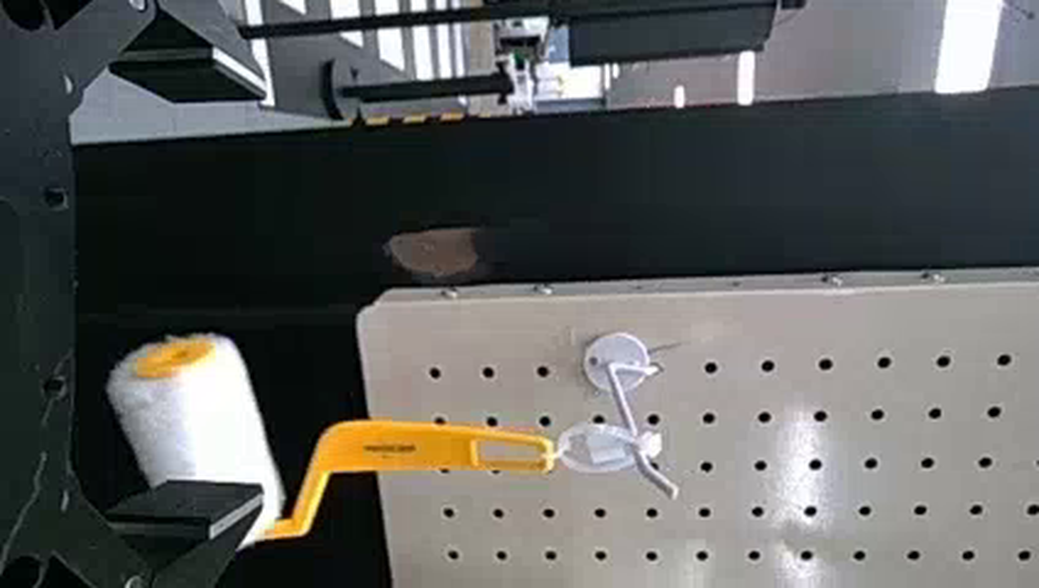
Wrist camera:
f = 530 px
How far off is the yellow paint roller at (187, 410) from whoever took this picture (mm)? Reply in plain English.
Roughly 185 millimetres from the viewpoint.

